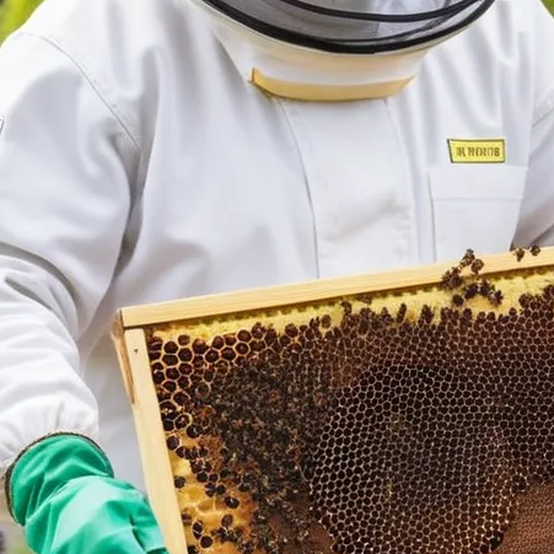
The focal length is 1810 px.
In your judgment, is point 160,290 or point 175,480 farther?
point 160,290

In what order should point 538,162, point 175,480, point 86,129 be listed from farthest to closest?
point 538,162 > point 86,129 > point 175,480

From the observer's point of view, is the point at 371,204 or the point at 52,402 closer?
the point at 52,402

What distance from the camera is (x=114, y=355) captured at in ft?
8.93

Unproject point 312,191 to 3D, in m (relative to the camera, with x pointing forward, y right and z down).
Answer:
(2.61, 0.05, -0.12)

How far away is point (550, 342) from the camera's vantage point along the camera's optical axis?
217 cm

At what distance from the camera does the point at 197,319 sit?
207 cm

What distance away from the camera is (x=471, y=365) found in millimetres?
2150

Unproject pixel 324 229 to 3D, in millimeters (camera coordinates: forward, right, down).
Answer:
(2616, 69, -69)

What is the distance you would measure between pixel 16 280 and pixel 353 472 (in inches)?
22.8

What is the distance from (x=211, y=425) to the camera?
206 cm

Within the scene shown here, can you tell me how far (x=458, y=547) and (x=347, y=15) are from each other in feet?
2.66

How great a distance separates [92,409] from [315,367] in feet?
1.07

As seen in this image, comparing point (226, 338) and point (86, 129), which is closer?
point (226, 338)

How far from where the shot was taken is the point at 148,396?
2.03 m

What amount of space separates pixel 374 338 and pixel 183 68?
25.5 inches

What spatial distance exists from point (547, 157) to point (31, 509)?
115 centimetres

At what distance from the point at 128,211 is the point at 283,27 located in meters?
0.34

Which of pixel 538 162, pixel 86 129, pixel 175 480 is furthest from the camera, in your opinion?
pixel 538 162

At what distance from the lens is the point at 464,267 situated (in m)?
2.14

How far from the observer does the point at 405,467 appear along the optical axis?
6.93 feet

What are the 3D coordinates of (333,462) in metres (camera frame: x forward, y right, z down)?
(2.10, 0.07, 0.21)

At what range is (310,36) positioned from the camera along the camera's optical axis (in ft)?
8.30
